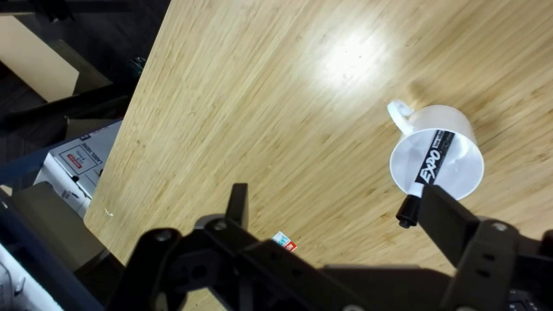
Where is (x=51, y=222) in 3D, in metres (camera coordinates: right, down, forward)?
(-0.643, 0.186, 0.903)

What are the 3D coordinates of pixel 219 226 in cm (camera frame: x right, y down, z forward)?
(-2.0, 2.5, 11.3)

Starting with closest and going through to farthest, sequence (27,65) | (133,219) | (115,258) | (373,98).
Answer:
(373,98) → (133,219) → (115,258) → (27,65)

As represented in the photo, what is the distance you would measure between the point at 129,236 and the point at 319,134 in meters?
0.539

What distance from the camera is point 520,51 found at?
282mm

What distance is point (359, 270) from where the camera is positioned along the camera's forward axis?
0.319 feet

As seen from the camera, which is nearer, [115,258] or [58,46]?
[115,258]

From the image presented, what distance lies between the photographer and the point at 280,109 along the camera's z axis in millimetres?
413

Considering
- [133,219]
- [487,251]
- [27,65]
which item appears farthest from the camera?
[27,65]

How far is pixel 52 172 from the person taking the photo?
907mm

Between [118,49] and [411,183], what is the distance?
5.133ft

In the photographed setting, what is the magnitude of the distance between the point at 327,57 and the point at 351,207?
0.197m

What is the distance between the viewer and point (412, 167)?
0.968 feet

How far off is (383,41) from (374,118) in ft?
0.275

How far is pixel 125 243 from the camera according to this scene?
29.25 inches

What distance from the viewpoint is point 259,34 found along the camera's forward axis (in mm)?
383

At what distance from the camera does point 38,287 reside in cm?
75.7

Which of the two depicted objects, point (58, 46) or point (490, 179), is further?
point (58, 46)

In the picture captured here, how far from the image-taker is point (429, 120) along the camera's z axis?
285 mm

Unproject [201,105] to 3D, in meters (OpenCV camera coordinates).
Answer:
(-0.112, -0.076, 0.470)

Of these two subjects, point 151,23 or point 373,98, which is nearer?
point 373,98

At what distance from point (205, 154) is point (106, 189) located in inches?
12.39

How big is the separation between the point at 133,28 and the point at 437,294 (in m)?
1.593
